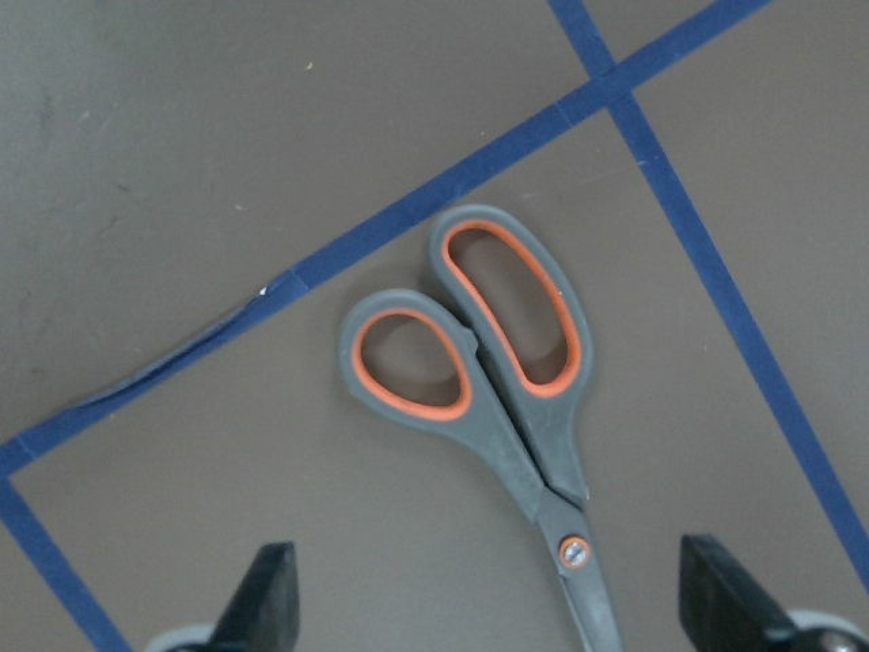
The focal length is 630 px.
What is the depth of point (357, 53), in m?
0.201
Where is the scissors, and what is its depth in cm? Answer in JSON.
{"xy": [518, 424], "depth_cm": 21.1}
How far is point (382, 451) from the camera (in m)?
0.215
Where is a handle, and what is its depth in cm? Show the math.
Pixel: (541, 406)
Endpoints: (494, 366), (584, 318)
Size in pixels = √((584 − 494)² + (366 − 318)²) = 102 px
Real size ≈ 3.4 cm
Depth = focal length × real size ÷ size in pixels = 630 × 3.4 ÷ 102 = 21.0 cm
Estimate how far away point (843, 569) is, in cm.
23.3
